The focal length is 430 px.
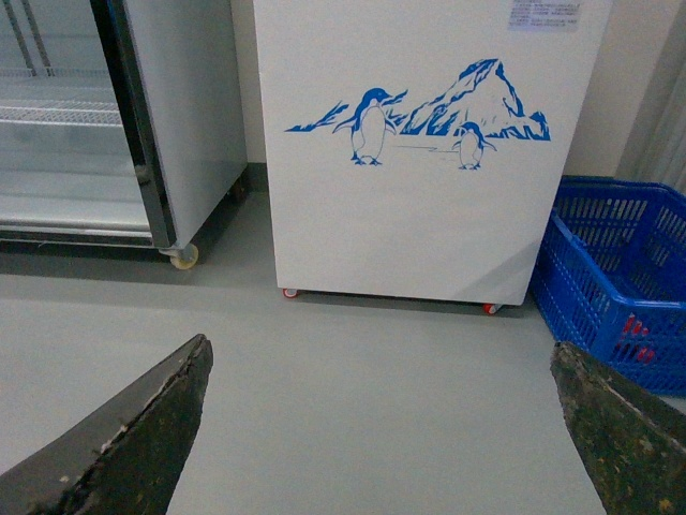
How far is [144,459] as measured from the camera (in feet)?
0.239

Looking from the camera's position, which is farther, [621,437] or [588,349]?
[588,349]

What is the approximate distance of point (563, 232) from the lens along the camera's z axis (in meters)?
0.795

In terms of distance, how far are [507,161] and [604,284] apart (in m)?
0.246

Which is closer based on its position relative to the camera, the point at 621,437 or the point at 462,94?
the point at 621,437

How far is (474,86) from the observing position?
2.078 feet

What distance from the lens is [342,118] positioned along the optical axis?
2.222ft

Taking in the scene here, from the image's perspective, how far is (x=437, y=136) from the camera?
67.6cm

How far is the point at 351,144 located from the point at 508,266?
35.8cm

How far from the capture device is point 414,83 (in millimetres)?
640

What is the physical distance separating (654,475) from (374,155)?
0.666 m

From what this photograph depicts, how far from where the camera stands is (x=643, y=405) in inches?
2.96

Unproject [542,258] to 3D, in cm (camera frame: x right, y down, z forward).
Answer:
(40.6, -1.1, 86.3)

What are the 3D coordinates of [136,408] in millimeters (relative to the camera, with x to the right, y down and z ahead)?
(-35, 25, 73)

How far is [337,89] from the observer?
0.657 metres

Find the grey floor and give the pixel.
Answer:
[353,397]

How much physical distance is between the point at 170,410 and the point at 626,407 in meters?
0.084
